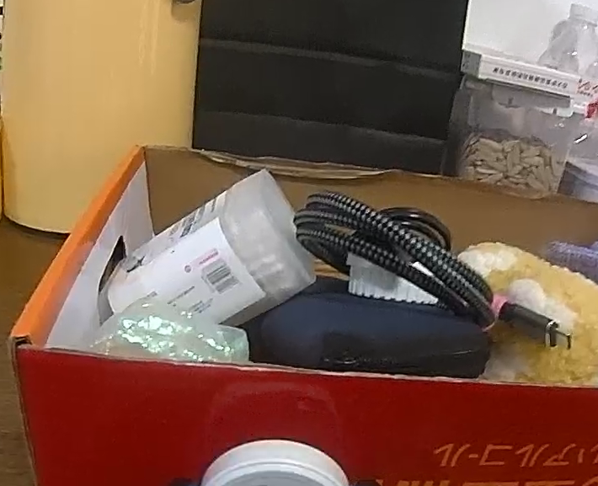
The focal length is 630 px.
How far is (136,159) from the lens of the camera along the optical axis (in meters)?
0.327

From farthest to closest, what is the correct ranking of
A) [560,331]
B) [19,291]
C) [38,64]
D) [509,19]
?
1. [509,19]
2. [38,64]
3. [19,291]
4. [560,331]

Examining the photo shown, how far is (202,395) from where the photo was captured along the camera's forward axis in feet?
0.509

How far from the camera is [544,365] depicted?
0.235m

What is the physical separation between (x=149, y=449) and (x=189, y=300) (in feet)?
0.265

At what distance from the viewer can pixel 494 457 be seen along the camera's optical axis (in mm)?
172

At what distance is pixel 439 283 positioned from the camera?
21.5 centimetres

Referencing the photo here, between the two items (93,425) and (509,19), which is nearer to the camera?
(93,425)

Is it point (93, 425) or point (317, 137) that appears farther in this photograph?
point (317, 137)

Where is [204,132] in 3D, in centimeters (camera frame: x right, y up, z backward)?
(-8.0, 9.6, -53.3)

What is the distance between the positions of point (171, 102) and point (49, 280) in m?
0.251

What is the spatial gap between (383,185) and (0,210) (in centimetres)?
26.2

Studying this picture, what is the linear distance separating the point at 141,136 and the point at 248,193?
17.5 cm

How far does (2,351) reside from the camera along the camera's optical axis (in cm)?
26.7

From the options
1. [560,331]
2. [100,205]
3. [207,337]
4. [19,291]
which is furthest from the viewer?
[19,291]

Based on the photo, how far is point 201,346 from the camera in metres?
0.179

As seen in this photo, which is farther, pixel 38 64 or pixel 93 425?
pixel 38 64

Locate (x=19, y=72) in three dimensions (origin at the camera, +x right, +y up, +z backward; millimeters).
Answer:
(-178, 116, -370)

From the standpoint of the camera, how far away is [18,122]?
0.382 metres

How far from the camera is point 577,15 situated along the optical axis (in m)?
0.596

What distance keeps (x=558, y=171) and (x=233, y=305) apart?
420 millimetres

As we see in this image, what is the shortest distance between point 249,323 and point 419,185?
17.7 cm

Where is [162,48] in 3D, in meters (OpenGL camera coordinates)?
(-0.086, 0.127, -0.385)
